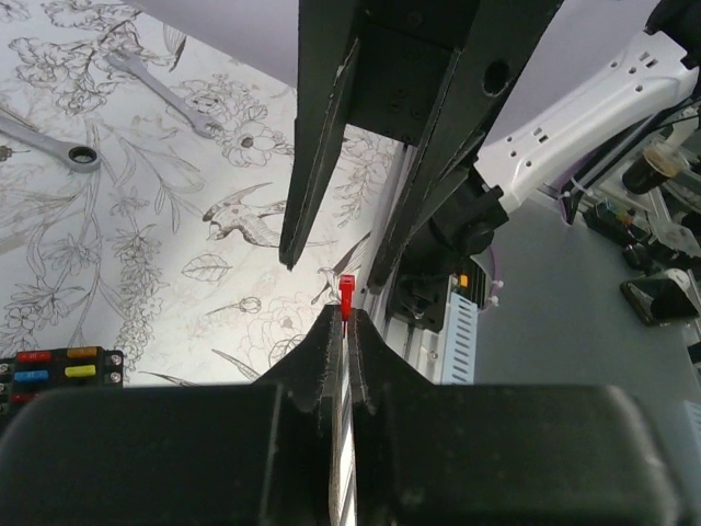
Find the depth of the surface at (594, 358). 58.4 cm.
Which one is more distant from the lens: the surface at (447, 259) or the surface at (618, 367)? The surface at (618, 367).
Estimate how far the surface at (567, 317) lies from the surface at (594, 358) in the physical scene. 6.5 cm.
